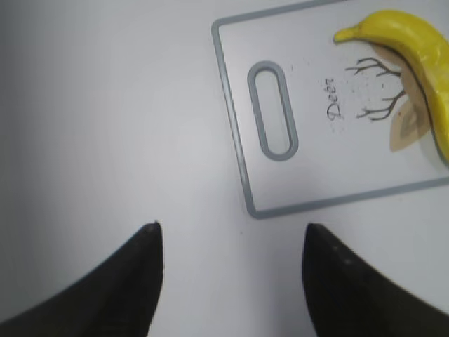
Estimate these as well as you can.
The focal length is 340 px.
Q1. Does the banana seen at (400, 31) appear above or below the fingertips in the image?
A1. Above.

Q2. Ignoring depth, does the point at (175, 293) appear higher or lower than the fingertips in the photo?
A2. Lower.

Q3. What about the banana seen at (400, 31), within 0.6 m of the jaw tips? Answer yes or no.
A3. Yes.

